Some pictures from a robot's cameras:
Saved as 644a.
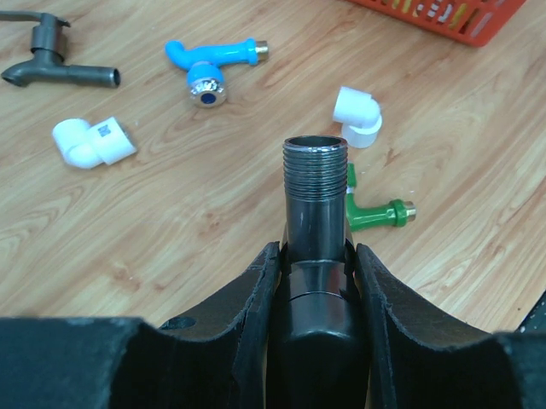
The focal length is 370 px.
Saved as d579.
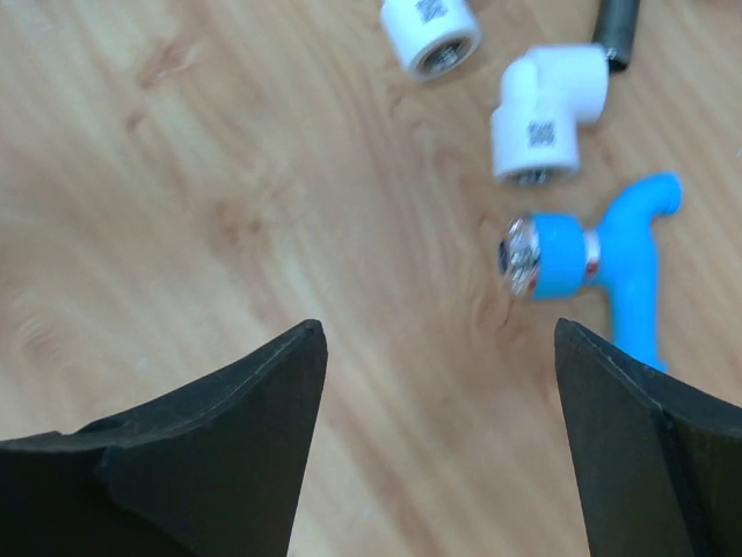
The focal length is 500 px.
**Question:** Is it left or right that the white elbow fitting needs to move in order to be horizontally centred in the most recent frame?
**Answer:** left

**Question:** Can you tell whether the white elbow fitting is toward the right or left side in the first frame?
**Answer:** left

